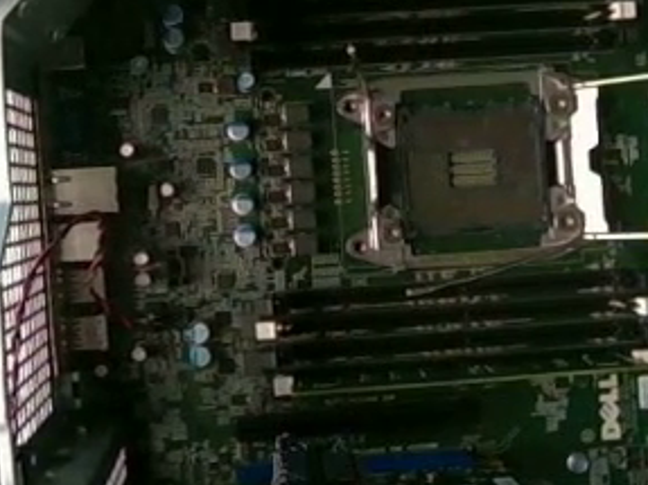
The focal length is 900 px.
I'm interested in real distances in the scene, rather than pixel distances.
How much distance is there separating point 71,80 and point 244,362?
130mm

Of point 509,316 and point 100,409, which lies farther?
point 509,316

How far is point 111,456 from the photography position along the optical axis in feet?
1.037

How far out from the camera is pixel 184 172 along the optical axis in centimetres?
35.1

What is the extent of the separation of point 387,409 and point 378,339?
0.093ft

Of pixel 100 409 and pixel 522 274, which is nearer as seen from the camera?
pixel 100 409

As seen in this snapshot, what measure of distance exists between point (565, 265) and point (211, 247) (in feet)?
0.467

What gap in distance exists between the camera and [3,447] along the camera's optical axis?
20.3 cm

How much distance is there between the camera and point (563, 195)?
0.362 meters

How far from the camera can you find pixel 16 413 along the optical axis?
234 millimetres

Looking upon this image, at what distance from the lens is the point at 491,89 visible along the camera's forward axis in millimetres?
359

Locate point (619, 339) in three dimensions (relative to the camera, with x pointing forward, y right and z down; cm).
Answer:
(36.4, 11.6, 3.8)

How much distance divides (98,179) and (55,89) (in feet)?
0.148

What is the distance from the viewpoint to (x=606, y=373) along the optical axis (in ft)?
1.207

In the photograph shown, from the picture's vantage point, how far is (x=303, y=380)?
13.99 inches

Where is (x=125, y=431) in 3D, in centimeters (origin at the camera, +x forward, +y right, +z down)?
(34.9, -7.8, 7.3)

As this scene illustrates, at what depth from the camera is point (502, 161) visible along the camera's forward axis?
1.181 feet

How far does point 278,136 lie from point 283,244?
4.3 centimetres

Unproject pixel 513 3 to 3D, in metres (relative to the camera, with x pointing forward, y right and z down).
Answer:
(0.358, 0.076, -0.096)

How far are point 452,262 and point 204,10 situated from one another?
0.140 meters
